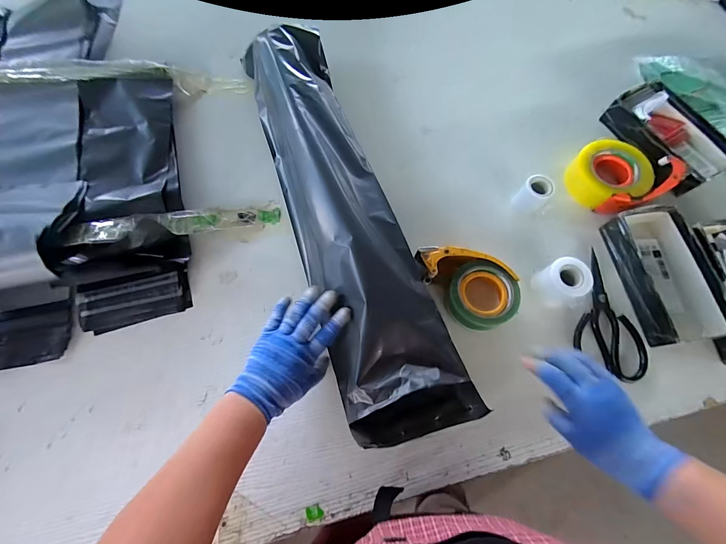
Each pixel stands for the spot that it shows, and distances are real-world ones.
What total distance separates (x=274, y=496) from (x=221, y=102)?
65.2 cm

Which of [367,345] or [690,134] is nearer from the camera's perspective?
[367,345]

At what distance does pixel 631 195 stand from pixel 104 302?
84.6 centimetres

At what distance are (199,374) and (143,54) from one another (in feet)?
1.925

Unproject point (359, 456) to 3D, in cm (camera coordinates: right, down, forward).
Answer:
(-0.4, 25.5, 47.6)

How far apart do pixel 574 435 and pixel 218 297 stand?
1.690ft

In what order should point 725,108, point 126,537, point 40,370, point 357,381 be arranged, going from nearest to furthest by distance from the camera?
point 126,537 < point 357,381 < point 40,370 < point 725,108

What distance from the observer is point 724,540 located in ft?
0.979

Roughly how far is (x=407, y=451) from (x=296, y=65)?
62.1 centimetres

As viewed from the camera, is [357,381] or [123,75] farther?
[123,75]

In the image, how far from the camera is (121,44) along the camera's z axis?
62.8 centimetres

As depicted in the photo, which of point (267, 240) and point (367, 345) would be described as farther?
point (267, 240)

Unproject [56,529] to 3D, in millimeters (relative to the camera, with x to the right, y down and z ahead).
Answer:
(-390, 327, 437)

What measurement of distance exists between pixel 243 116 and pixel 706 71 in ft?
2.717

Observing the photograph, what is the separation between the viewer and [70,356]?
19.75 inches

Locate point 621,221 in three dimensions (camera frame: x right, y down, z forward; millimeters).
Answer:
(405, -80, 540)

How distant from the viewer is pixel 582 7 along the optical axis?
2.374 ft

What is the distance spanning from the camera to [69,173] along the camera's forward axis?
1.837ft

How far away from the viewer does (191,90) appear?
0.630m

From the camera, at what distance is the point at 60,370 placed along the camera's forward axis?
49.4 cm

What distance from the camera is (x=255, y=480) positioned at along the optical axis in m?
0.460

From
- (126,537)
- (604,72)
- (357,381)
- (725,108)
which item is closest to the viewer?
(126,537)

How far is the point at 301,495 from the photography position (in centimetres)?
45.9
